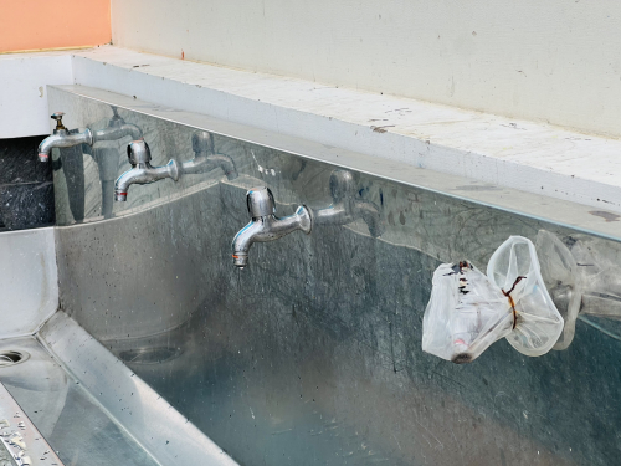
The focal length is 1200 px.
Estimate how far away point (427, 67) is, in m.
1.850
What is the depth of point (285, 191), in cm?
175.9
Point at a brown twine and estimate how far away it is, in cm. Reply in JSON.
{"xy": [512, 301], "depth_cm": 134.7}
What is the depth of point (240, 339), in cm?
199.8
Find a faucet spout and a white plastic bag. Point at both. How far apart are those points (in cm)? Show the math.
Faucet spout: pixel (266, 224), depth ≈ 168.5 cm
White plastic bag: pixel (491, 306), depth ≈ 134.8 cm
Gap across the image ≈ 28.1 cm
Depth gap = 168.5 - 134.8 = 33.7 cm
Straight-line distance = sqrt(gap across the image^2 + depth gap^2) = sqrt(28.1^2 + 33.7^2) = 43.9 cm
